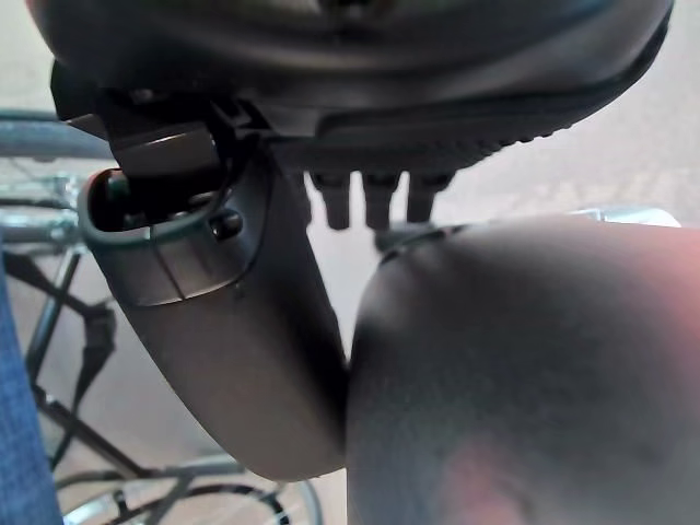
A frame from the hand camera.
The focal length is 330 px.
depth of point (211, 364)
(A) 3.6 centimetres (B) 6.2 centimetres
B
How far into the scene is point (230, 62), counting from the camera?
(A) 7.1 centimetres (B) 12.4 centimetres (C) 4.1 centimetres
C
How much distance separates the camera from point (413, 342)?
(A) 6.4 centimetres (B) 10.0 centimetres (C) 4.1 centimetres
A
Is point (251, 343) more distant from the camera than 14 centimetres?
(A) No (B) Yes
A
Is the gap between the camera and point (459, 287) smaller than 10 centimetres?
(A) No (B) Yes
B
